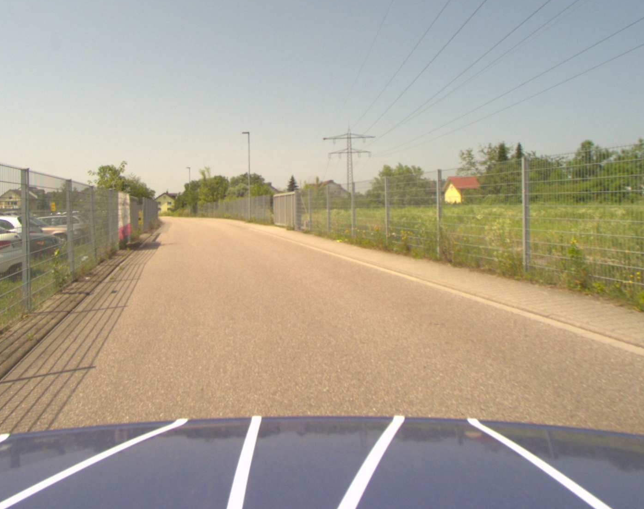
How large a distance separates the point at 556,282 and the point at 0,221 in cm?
821

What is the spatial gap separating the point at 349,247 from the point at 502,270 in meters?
6.53

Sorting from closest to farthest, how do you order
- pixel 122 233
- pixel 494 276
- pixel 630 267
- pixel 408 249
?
pixel 630 267 → pixel 494 276 → pixel 408 249 → pixel 122 233

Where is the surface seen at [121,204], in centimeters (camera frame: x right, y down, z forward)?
(-734, -178, 1440)

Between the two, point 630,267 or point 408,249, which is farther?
point 408,249

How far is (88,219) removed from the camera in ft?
31.3

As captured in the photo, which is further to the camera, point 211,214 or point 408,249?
point 211,214

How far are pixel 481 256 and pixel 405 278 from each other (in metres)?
1.79

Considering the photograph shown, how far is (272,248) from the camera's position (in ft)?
49.1

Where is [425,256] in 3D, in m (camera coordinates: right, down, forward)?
(2.39, 0.00, 10.61)

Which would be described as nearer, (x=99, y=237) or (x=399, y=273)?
(x=399, y=273)

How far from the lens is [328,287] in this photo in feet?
27.1

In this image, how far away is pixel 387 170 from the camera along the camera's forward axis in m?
67.5

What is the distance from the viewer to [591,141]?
56400 millimetres

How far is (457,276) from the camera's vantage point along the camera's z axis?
29.5 ft

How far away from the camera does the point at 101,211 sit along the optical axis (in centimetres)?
1096

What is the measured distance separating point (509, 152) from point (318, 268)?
3239 inches

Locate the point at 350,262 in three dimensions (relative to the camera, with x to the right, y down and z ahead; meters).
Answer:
(0.66, 0.17, 11.17)

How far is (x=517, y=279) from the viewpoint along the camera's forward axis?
789 centimetres

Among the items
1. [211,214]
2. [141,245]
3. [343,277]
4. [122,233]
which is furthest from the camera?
[211,214]

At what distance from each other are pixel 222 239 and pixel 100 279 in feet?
32.1

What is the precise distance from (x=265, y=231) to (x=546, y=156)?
75.6m

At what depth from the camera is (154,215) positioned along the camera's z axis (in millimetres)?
30277
